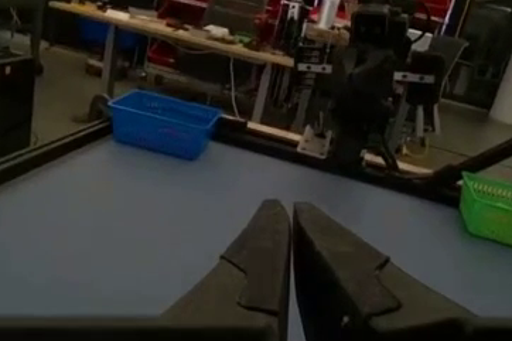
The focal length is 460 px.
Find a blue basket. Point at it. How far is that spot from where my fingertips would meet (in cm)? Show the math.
Where the fingertips would meet: pixel (294, 226), depth ≈ 11.0 cm
Blue basket: pixel (161, 125), depth ≈ 64.6 cm
Ahead = object depth - fingertip depth = 64.6 - 11.0 = 53.6 cm
Right of the fingertips ≈ -13.7 cm
Down from the fingertips ≈ -4.9 cm
Distance = √(ahead² + right² + down²) = √(53.6² + (-13.7)² + (-4.9)²) = 55.5 cm
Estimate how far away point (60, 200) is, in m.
0.482
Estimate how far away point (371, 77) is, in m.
0.538
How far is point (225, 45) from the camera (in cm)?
280.2
